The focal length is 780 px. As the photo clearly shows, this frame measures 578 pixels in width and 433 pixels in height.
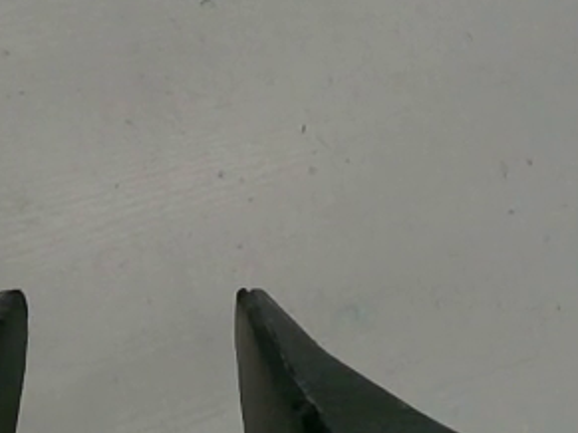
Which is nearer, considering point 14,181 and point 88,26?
point 14,181

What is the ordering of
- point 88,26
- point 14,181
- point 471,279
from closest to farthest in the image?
point 14,181, point 88,26, point 471,279

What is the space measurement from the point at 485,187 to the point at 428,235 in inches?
1.55

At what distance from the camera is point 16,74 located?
297 millimetres

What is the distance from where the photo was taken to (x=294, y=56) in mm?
345

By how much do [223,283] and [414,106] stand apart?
12.4cm

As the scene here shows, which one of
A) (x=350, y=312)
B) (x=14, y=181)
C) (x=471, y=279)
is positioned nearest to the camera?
(x=14, y=181)

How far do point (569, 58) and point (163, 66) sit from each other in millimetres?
209

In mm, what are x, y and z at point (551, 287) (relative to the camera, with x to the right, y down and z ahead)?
(119, 32, 379)

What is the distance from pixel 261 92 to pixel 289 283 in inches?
3.26

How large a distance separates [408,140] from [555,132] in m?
0.08

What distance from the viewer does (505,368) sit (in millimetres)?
363

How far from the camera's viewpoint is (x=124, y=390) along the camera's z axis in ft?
0.97

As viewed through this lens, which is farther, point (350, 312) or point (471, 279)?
point (471, 279)

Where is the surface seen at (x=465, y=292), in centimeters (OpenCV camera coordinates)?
(7.7, 3.3, 36.1)

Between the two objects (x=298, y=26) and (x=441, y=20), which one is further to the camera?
(x=441, y=20)

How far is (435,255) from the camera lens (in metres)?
0.36

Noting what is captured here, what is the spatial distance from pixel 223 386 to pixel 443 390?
0.326 ft

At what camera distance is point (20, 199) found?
0.953ft

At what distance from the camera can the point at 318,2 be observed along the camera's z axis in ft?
1.16

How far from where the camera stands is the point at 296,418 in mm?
87

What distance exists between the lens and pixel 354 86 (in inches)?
13.97

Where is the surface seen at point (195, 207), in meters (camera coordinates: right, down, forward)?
(-0.039, -0.004, 0.318)
